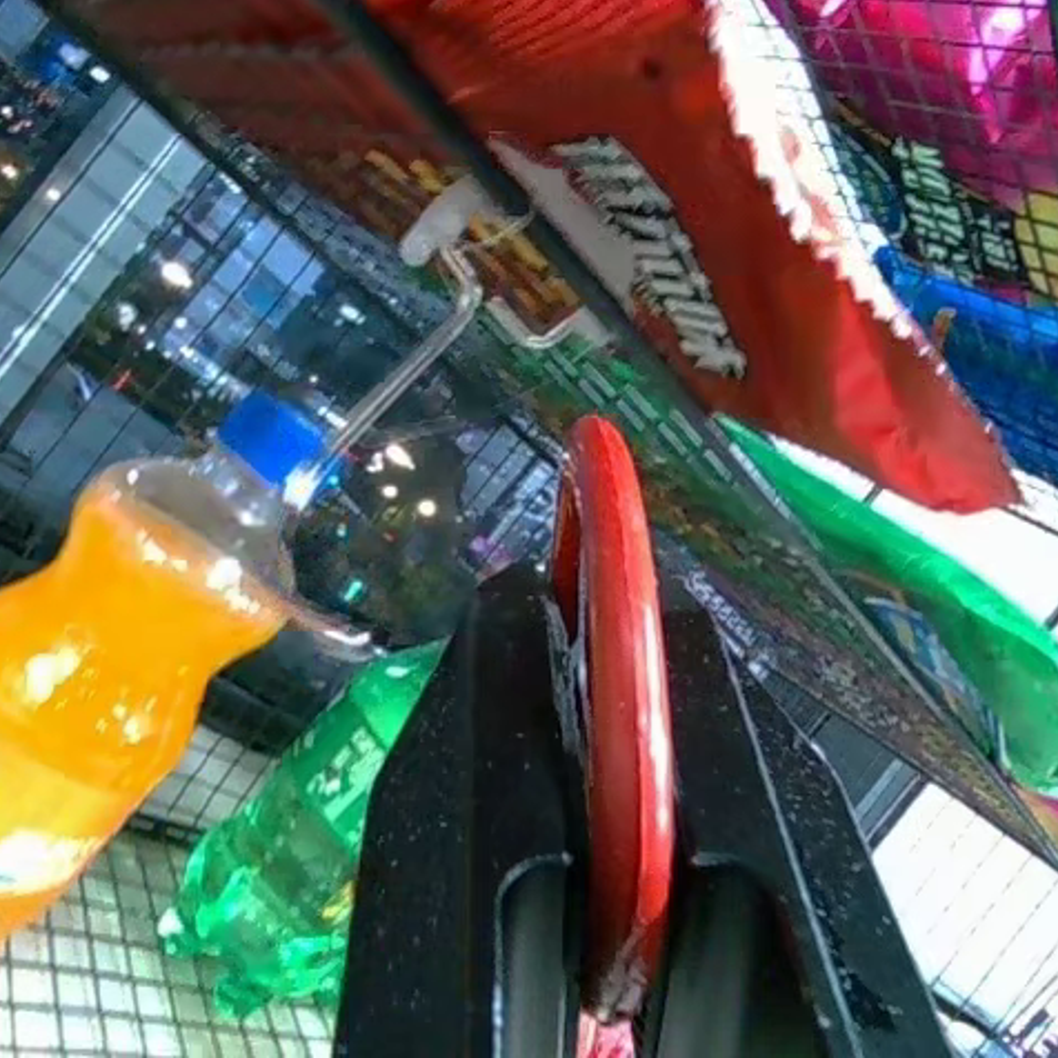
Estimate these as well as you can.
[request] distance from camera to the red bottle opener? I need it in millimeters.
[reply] 61 millimetres.
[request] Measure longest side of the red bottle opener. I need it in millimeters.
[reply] 44 millimetres.
